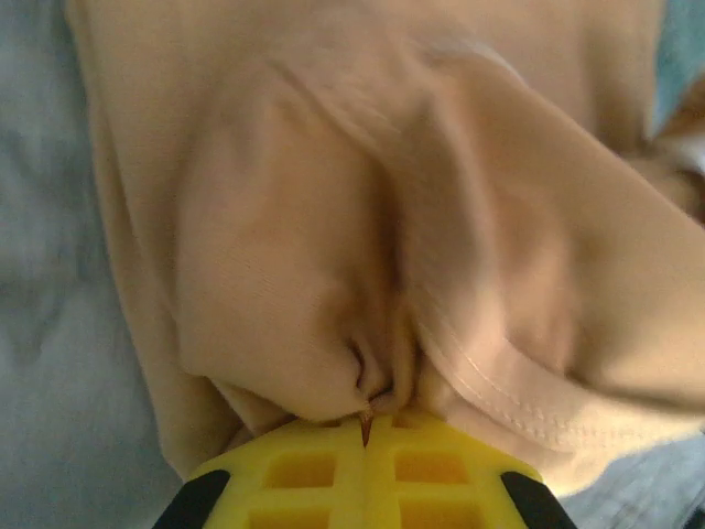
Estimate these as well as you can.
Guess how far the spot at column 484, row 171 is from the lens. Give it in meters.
0.088 m
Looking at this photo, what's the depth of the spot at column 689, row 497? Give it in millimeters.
399 mm
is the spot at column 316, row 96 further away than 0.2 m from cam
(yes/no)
No
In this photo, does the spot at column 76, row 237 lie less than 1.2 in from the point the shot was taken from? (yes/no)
No
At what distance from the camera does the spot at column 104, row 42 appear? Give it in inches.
2.7 in
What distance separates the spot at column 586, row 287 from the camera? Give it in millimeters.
91 mm
